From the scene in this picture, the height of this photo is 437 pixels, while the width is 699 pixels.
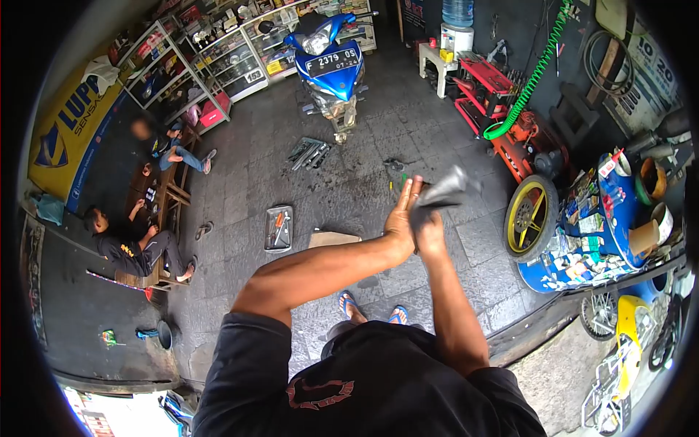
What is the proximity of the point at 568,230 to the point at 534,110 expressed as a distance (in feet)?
3.131

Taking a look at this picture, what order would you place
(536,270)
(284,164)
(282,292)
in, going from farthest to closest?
(284,164) → (536,270) → (282,292)

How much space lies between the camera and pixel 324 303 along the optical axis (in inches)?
53.37

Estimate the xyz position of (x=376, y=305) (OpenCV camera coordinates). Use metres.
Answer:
(0.099, 0.543, 1.306)

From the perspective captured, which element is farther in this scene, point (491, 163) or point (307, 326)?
point (491, 163)

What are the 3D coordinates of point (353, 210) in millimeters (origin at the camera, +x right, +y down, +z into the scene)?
(-50, -48, 1557)

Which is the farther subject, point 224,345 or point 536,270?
point 536,270

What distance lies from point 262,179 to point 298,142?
451mm

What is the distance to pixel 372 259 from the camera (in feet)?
1.181

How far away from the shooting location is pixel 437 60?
5.062ft

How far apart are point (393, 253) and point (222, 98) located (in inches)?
113.43

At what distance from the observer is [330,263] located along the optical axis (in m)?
0.323

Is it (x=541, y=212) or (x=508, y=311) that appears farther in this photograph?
(x=508, y=311)

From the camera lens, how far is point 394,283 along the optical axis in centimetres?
134.3

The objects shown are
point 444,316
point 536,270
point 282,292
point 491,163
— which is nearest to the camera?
point 282,292

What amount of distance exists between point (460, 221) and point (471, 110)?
106.2cm

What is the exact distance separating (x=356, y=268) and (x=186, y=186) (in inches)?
94.42

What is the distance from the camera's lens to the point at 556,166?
956 millimetres

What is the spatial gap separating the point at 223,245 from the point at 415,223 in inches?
69.24

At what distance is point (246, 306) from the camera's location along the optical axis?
24.8 cm

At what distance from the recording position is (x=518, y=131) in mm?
1166

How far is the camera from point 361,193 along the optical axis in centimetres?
160.7

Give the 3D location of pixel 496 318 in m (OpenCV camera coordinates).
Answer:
(0.858, 0.635, 1.121)
